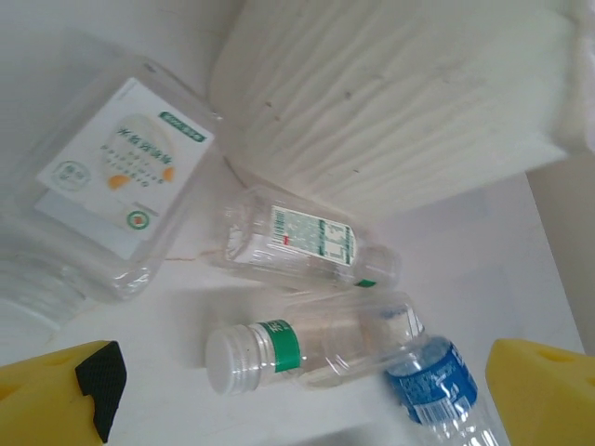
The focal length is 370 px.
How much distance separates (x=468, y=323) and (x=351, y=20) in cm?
37.8

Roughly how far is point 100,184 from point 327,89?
0.131 meters

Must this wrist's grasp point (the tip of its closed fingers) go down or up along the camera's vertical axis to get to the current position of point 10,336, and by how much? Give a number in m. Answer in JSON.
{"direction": "down", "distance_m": 0.025}

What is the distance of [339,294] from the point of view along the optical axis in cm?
30.6

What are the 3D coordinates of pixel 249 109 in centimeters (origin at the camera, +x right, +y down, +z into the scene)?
(-3.4, -7.9, 25.5)

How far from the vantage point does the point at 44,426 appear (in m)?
0.068

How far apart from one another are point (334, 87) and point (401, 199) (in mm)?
96

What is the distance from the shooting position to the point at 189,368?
23.5 cm

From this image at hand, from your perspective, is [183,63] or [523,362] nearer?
[523,362]

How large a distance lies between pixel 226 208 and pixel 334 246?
0.091m

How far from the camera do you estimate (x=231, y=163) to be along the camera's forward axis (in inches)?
11.75

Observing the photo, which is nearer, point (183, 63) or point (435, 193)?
point (435, 193)

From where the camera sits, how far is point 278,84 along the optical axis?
22.5cm

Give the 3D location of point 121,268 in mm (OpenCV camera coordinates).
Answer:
(-89, 23, 184)

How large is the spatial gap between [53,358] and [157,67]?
0.682ft

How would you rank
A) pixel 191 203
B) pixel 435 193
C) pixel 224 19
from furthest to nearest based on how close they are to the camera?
pixel 224 19 → pixel 191 203 → pixel 435 193

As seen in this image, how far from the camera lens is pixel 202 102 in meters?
0.246

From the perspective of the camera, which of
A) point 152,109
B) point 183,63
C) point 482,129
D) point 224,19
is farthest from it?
point 224,19

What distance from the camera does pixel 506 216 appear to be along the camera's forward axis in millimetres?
585

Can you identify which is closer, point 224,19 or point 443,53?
point 443,53

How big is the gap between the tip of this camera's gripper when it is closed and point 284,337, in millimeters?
141

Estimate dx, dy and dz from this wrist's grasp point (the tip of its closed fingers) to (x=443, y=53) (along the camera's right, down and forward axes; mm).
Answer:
(61, -108, 63)

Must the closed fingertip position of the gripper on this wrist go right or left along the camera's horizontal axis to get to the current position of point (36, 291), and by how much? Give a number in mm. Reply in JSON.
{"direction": "left", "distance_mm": 121}

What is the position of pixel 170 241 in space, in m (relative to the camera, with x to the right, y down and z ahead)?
(-0.072, 0.011, 0.207)

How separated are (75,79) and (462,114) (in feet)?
0.822

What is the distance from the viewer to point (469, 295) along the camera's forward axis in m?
0.450

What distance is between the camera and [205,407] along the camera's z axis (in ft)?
0.764
